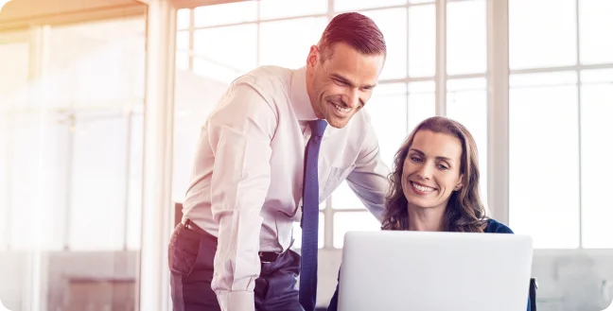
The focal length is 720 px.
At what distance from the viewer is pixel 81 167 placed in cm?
436

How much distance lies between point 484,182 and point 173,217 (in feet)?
6.54

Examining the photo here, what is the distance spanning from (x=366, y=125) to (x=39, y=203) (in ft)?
8.10

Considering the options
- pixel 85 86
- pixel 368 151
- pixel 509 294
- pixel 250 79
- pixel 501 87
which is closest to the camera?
pixel 509 294

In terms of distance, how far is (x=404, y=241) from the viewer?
1.36 metres

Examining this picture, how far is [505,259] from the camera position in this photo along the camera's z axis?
4.41 ft

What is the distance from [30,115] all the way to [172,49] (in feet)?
3.21

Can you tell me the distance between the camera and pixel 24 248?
4.12 meters

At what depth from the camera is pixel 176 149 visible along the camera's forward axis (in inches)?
182

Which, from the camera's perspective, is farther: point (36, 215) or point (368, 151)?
point (36, 215)

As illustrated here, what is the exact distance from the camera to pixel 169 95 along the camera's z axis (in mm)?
4613

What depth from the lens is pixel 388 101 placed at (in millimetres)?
4129

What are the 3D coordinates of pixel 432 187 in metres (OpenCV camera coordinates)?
(0.40, 0.10, 2.28)

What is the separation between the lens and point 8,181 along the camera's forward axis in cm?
404

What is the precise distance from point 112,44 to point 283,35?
3.50ft

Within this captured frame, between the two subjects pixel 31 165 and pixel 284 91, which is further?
pixel 31 165

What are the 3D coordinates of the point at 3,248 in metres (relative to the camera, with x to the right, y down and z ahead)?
(-1.69, 0.52, 4.04)

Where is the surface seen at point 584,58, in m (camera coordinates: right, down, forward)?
(1.40, -0.49, 3.65)

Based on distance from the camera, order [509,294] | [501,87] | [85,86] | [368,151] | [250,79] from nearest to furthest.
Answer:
1. [509,294]
2. [250,79]
3. [368,151]
4. [501,87]
5. [85,86]

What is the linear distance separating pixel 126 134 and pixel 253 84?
2.71 m

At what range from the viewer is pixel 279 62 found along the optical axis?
4449mm

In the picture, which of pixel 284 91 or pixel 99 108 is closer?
pixel 284 91

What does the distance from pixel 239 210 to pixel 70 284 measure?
3012 millimetres
